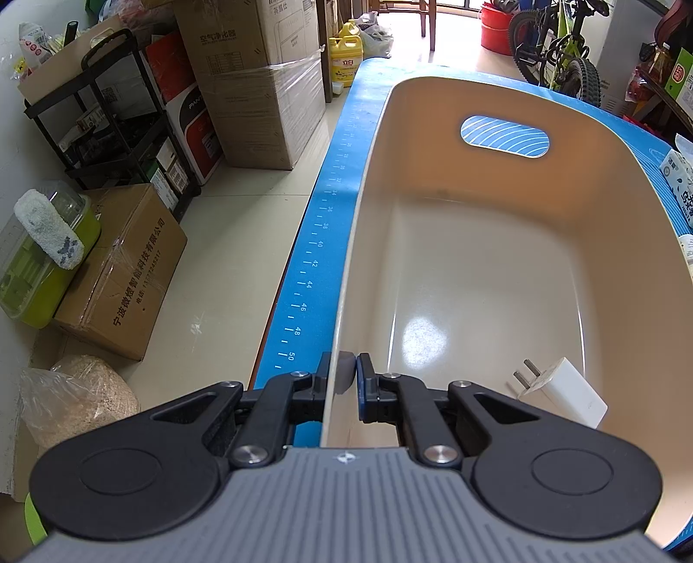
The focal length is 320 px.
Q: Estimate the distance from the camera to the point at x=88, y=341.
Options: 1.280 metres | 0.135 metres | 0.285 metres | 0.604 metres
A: 0.604 metres
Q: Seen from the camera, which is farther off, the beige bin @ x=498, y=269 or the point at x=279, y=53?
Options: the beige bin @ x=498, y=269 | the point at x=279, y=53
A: the point at x=279, y=53
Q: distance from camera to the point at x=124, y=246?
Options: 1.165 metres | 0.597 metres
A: 0.597 metres
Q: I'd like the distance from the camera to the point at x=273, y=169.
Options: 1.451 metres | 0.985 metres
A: 0.985 metres
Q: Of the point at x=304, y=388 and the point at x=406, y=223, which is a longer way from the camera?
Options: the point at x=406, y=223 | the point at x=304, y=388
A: the point at x=406, y=223
